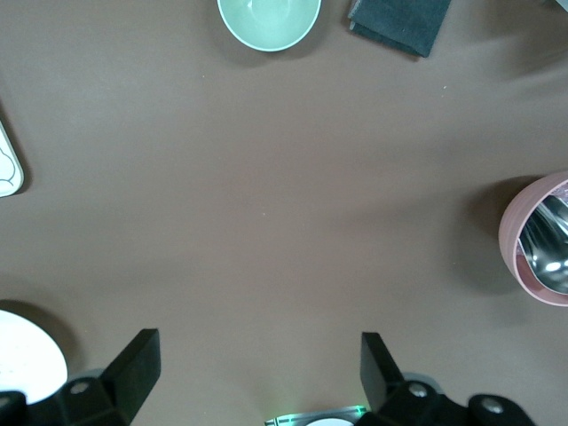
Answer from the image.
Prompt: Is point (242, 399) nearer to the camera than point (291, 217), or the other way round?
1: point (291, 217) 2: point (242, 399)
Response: 1

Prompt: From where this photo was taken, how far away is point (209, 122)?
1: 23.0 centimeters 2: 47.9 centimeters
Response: 2

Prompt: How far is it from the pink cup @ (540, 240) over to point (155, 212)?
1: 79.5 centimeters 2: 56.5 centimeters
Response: 2

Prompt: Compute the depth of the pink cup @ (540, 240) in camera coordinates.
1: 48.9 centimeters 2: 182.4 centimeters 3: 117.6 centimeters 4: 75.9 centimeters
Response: 1

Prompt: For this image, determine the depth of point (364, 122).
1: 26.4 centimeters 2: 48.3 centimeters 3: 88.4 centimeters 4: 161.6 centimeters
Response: 2

